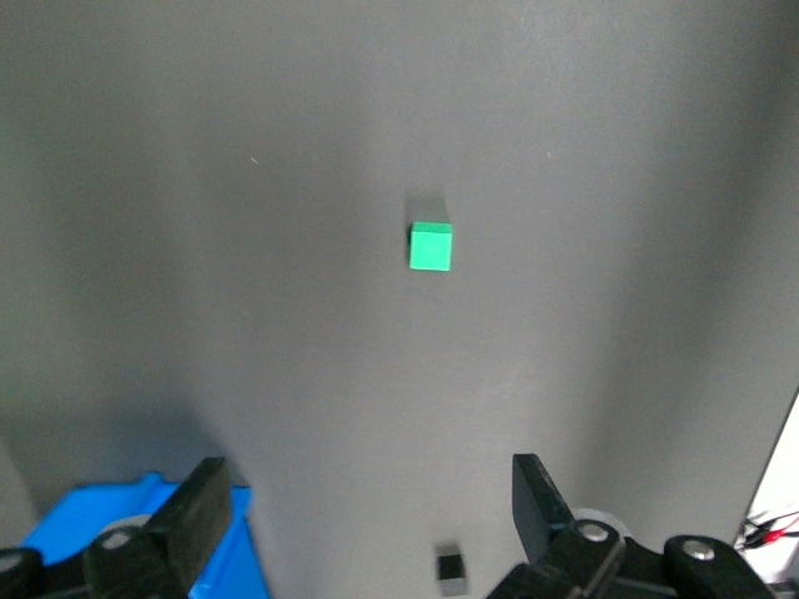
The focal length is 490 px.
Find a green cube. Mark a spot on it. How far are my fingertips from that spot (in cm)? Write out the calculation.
Where the fingertips would meet: pixel (373, 487), depth ≈ 16.4 cm
Green cube: pixel (431, 237), depth ≈ 43.0 cm
Forward = object depth − fingertip depth = 43.0 − 16.4 = 26.6 cm
Right of the fingertips ≈ 3.5 cm
Down from the fingertips ≈ -12.2 cm
Total distance = √(forward² + right² + down²) = √(26.6² + 3.5² + (-12.2)²) = 29.5 cm
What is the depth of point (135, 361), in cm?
54.7
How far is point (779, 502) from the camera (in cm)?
56.9
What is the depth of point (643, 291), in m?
0.470
